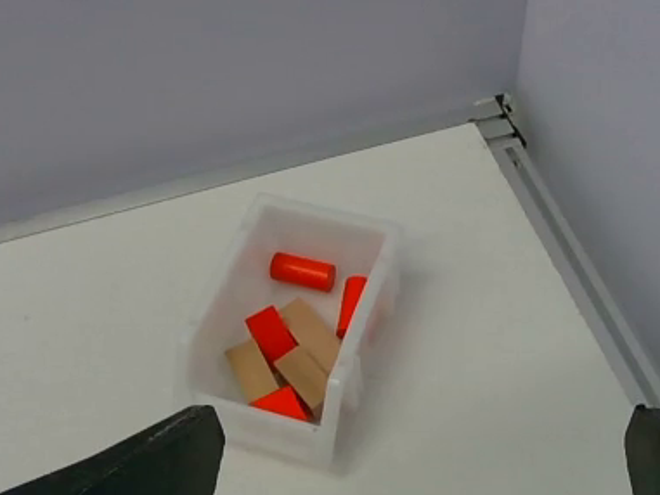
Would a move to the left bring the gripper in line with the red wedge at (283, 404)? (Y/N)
Y
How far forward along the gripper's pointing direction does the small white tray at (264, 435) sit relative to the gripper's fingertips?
7.1 in
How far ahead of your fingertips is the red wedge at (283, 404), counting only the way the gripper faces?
7.7 in
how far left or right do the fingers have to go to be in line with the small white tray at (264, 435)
4.4 in left
